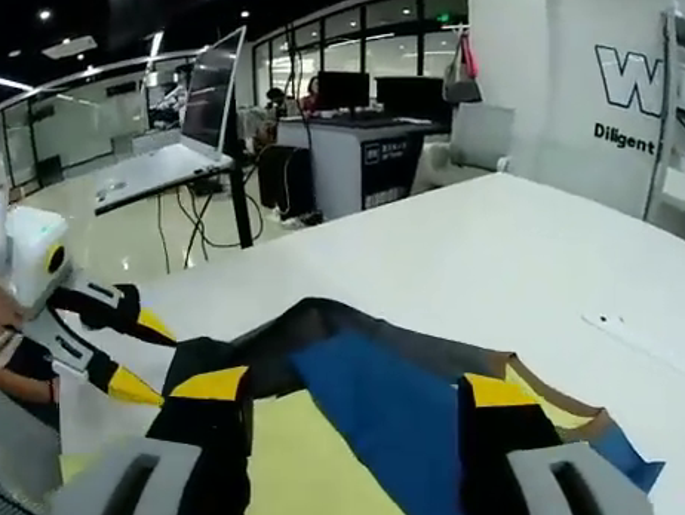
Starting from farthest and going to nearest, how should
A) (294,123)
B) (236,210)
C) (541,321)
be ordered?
(294,123)
(236,210)
(541,321)

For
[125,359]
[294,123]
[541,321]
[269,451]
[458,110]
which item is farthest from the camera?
[294,123]

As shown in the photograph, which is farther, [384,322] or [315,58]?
[315,58]

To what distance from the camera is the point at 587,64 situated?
4.789ft

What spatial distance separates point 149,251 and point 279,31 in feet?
15.766

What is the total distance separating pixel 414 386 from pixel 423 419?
0.115 feet

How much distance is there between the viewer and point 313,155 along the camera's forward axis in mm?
2326

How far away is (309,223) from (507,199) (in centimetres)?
187.4

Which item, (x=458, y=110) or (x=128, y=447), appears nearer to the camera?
(x=128, y=447)

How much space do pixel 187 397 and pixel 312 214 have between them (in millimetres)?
2450

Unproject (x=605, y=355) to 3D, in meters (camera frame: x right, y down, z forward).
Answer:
(0.300, 0.121, 0.253)

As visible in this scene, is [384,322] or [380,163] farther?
[380,163]

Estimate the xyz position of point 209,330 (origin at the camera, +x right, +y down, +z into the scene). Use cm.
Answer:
(-15.1, 8.5, 33.0)

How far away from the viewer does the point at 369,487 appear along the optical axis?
18.0 cm

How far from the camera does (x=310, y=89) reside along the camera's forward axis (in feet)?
8.768

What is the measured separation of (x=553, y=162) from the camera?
854 mm

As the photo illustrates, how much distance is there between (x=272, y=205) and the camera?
2575mm

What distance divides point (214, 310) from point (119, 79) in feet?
20.159

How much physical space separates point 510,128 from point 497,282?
1.919m

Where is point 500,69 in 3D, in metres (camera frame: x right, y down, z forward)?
(1.213, -1.423, 1.855)

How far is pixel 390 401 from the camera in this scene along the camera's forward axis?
245 millimetres

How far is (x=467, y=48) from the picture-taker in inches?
75.64

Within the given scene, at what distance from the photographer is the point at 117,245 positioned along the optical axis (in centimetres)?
222.3
